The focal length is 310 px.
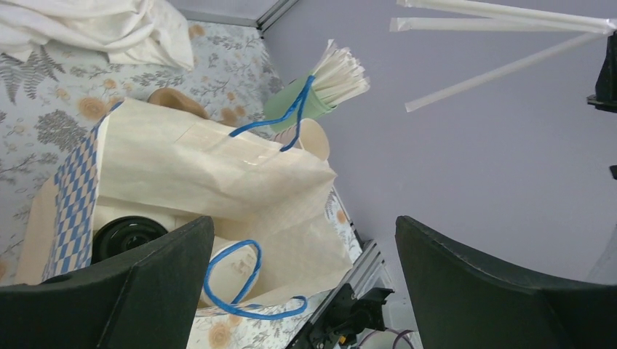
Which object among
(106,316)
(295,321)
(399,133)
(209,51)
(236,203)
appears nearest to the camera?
(106,316)

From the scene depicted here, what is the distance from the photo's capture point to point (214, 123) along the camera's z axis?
29.5 centimetres

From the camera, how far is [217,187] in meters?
0.427

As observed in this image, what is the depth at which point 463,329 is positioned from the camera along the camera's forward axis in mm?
85

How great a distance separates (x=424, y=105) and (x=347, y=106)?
21.1cm

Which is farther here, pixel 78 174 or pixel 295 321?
pixel 295 321

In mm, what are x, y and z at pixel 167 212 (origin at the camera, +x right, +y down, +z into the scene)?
(-219, 54, 480)

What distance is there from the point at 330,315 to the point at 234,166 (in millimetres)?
470

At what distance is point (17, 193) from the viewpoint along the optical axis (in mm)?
380

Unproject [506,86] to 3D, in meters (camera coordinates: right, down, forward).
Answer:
(0.437, -0.204, 0.688)

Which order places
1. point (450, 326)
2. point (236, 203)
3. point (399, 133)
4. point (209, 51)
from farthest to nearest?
point (399, 133) > point (209, 51) > point (236, 203) > point (450, 326)

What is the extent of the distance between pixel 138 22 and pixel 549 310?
0.635 meters

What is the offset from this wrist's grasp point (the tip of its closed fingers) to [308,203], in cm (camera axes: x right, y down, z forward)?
(0.0, 1.5, 26.2)

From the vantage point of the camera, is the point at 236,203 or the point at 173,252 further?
the point at 236,203

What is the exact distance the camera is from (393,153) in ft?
2.840

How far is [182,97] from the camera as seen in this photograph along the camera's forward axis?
0.540 m

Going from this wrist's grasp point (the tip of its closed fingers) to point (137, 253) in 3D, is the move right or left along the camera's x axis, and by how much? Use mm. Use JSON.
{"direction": "left", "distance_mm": 50}

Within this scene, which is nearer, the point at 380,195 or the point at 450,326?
the point at 450,326

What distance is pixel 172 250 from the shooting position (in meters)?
0.102

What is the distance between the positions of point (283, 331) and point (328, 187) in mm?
359

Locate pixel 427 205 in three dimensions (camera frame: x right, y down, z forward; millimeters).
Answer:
(323, 76, 860)

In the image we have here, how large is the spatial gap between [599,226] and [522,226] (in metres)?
0.138

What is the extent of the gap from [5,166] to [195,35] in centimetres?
44.8

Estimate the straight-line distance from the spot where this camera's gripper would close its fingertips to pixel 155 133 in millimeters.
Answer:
207

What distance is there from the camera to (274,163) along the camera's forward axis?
0.398 metres

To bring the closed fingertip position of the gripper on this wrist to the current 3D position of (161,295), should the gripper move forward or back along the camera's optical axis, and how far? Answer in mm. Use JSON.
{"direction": "back", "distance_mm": 55}

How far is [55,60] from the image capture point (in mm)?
459
